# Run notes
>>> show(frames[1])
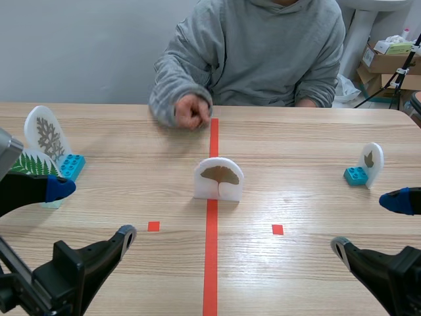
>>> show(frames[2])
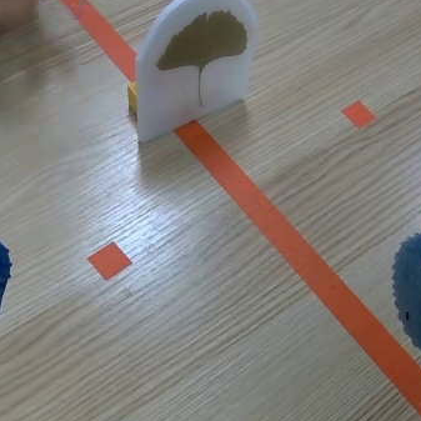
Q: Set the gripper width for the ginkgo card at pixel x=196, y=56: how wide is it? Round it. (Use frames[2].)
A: 8 centimetres.
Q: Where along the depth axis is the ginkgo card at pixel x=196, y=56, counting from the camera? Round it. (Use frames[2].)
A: 30 centimetres.
